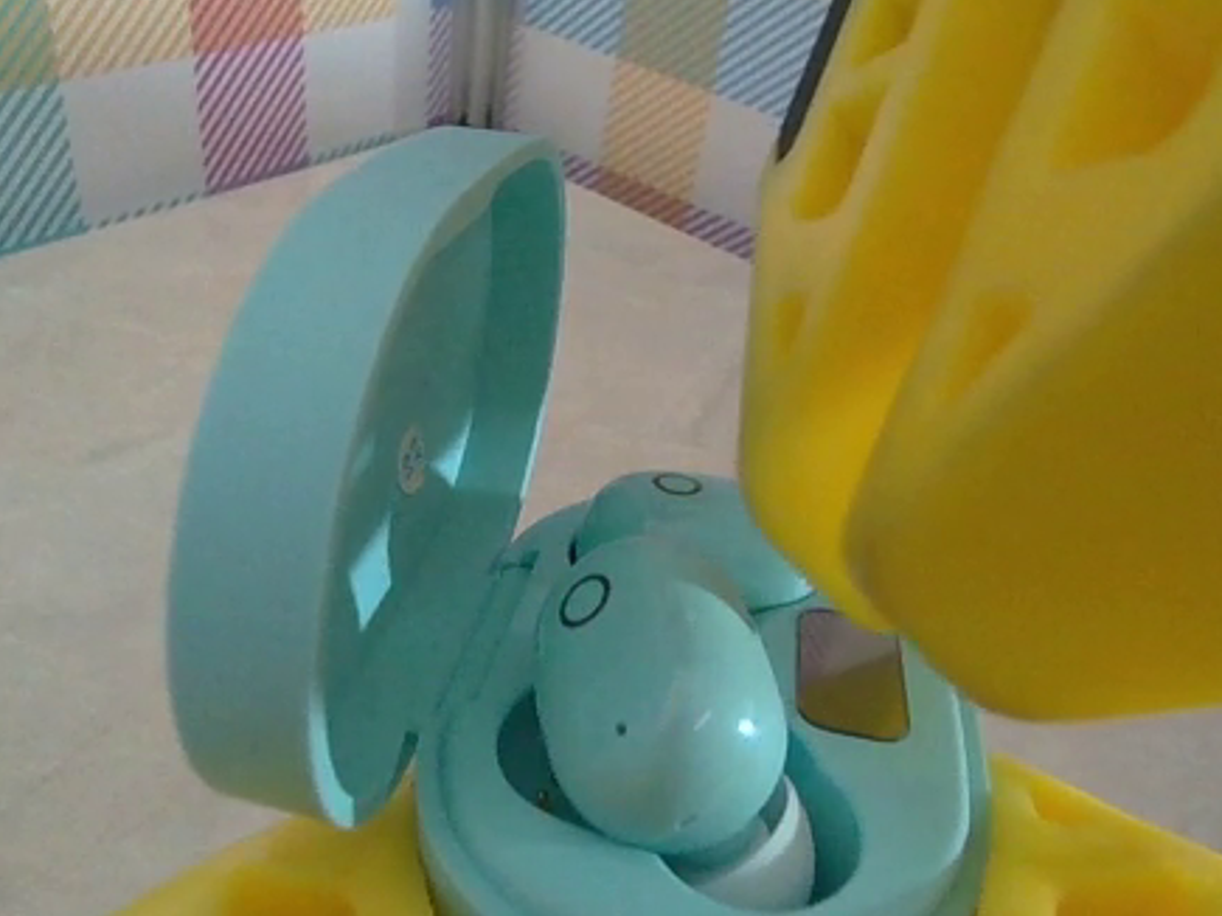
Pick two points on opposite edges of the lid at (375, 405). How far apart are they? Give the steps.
Real span ~ 4.5 cm
Edge pixels: (267, 802), (450, 130)
Span in pixels = sqrt((450 - 267)**2 + (802 - 130)**2) = 696 px
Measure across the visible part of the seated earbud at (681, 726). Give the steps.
Real span ~ 1.5 cm
Edge pixels: (548, 754), (782, 706)
Span in pixels = sqrt((782 - 548)**2 + (754 - 706)**2) = 239 px
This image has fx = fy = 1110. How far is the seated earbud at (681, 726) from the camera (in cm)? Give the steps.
Depth = focal length * real span / span in pixels = 1110 * 1.5 / 239 = 7.0 cm
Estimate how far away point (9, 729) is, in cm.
36.6
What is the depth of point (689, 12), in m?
0.800
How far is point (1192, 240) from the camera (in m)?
0.040
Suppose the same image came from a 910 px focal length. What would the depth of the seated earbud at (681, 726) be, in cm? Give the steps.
Depth = focal length * real span / span in pixels = 910 * 1.5 / 239 = 5.7 cm
